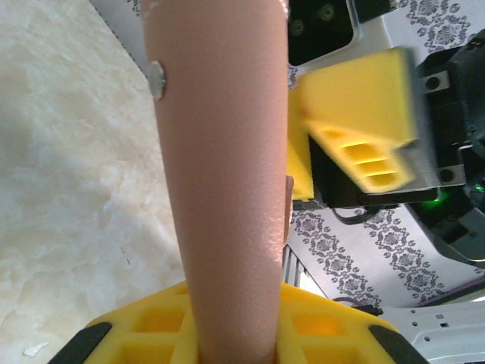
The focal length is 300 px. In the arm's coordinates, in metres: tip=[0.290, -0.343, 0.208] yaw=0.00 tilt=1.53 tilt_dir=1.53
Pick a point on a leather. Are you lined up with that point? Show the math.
Leather: at (221, 111)
Where the gripper would land if it went straight down: below the image
Gap right in the image ≈ -0.051 m
Gap up in the image ≈ -0.021 m, after correcting for the viewing angle (in raw pixels, the point is above the landing spot)
Image right, in the arm's axes = (cos(yaw), sin(yaw)) = (cos(0.00), sin(0.00)) = (1.000, 0.000)
Image up, in the arm's axes = (-sin(yaw), cos(yaw)) = (0.000, 1.000)
Move = gap right * image right + gap up * image up = -0.051 * (1.000, 0.000) + (-0.021) * (0.000, 1.000) = (-0.051, -0.021) m
Goal = tip + move = (0.290, -0.343) + (-0.051, -0.021) = (0.239, -0.364) m
Length of the move = sqrt((-0.051)^2 + (-0.021)^2) = 0.055 m
Lined up (within 0.02 m)? 0.055 >= 0.02, so no
